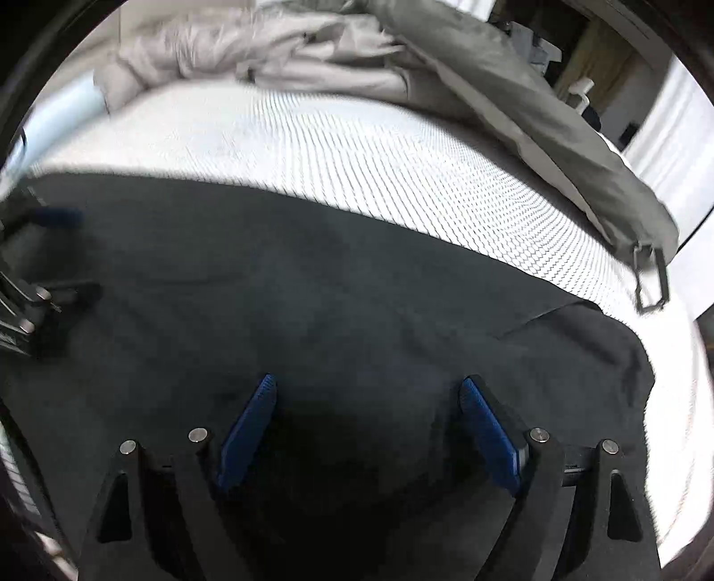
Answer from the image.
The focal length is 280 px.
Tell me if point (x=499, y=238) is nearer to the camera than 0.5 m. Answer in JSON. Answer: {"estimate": true}
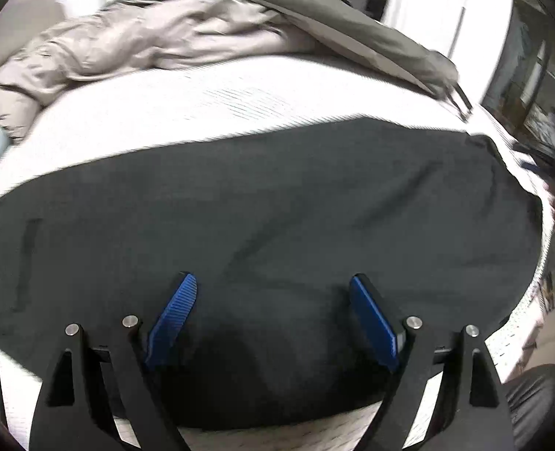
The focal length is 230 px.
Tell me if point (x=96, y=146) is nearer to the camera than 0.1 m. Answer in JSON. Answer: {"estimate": false}
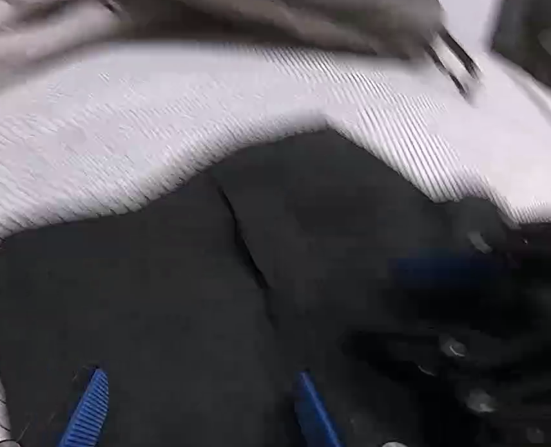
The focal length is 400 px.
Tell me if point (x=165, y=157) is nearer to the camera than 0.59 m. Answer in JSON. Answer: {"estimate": true}
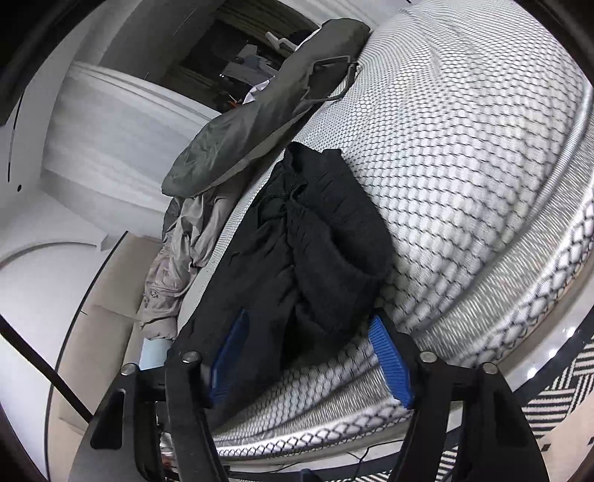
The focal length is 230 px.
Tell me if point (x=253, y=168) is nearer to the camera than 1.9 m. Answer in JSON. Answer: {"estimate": true}
